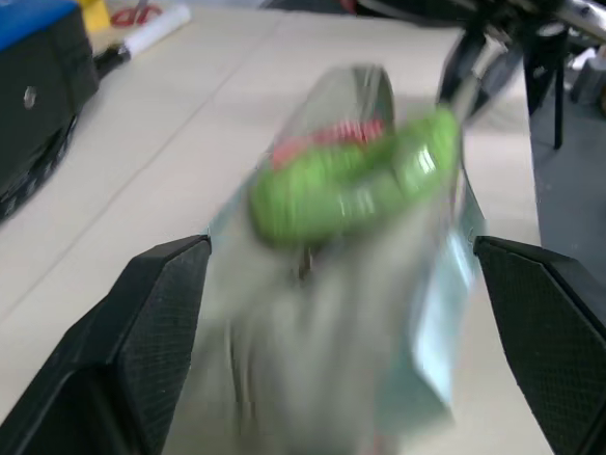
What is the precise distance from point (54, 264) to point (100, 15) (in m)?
0.522

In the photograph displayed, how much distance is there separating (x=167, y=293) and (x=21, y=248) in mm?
344

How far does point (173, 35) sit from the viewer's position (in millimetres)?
649

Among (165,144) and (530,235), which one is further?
(165,144)

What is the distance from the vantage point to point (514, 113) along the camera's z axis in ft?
1.487

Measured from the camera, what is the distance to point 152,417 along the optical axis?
6.7 centimetres

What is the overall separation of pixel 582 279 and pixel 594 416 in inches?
0.86

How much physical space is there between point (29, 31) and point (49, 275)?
0.221m

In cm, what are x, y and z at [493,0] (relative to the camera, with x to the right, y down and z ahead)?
(11.0, -13.1, 22.9)

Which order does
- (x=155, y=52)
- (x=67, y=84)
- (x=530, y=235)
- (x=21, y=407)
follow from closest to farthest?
(x=21, y=407)
(x=530, y=235)
(x=67, y=84)
(x=155, y=52)

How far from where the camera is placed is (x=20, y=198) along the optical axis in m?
0.377

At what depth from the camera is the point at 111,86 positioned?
0.533m

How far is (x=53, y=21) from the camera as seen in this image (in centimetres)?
38.8

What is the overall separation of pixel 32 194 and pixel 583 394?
452 millimetres

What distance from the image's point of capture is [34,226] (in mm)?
362

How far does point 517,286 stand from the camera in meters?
0.085

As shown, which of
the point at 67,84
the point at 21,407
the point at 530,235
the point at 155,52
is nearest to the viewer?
the point at 21,407

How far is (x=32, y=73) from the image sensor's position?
36.5 cm

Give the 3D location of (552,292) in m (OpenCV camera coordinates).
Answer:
(0.044, 0.012, 0.071)

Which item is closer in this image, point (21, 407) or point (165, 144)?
point (21, 407)

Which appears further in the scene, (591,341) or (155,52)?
(155,52)

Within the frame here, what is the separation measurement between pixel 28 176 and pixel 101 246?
12.3cm

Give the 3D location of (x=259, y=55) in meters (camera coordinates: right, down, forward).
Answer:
(-0.063, -0.252, 0.593)
